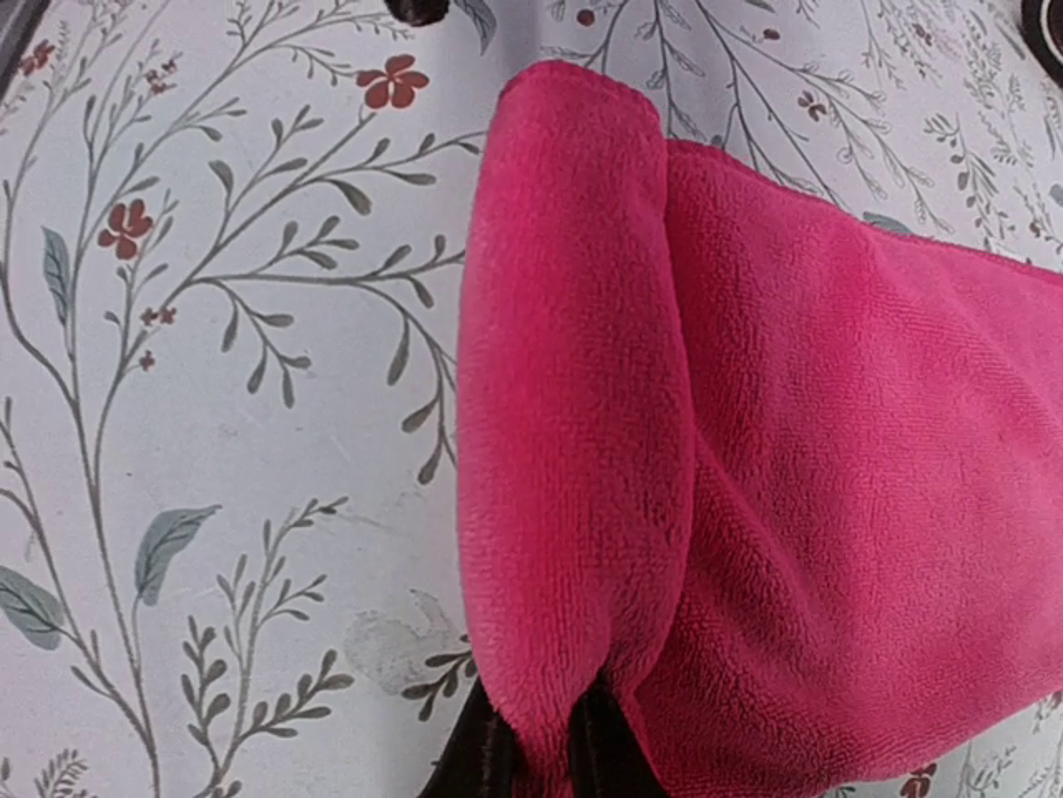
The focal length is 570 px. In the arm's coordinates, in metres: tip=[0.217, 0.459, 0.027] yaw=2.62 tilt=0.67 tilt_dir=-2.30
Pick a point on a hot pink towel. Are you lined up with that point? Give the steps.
Hot pink towel: pixel (761, 419)
Where the gripper would land if lowered vertically: (541, 684)
Error right in the picture ≈ 0.051 m
Error up in the picture ≈ 0.049 m
Picture right, in the arm's axes = (cos(yaw), sin(yaw)) = (cos(2.62), sin(2.62)) = (-0.867, 0.498)
Picture up, in the arm's axes = (-sin(yaw), cos(yaw)) = (-0.498, -0.867)
Move = error right × picture right + error up × picture up = 0.051 × (-0.867, 0.498) + 0.049 × (-0.498, -0.867) = (-0.069, -0.017) m
Target = tip + move = (0.217, 0.459) + (-0.069, -0.017) = (0.148, 0.442) m
Distance to move = √((-0.069)² + (-0.017)²) = 0.071 m
Lined up (within 0.02 m)? 0.071 ≥ 0.02, so no
